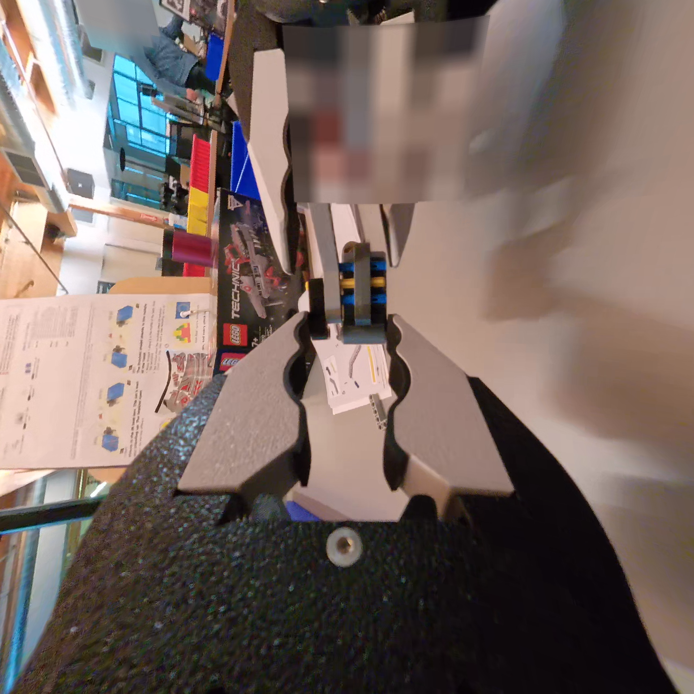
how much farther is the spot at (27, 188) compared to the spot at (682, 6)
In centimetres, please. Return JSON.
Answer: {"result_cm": 471.3}
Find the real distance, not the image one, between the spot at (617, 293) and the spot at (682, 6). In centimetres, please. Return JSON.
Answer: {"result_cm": 12.9}
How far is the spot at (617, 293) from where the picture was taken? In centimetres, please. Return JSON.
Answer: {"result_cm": 14.5}
